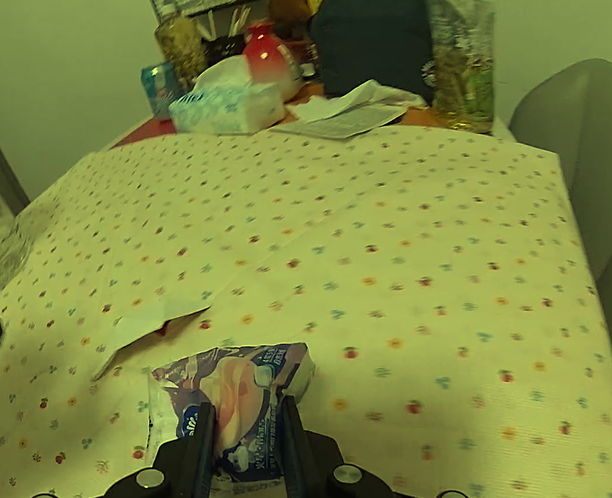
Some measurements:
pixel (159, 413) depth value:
11 cm
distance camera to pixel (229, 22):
65 cm
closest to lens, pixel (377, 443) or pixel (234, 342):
Pixel (377, 443)
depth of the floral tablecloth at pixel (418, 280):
22 cm
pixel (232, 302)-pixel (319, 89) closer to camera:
Pixel (232, 302)
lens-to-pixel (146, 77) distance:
55 cm
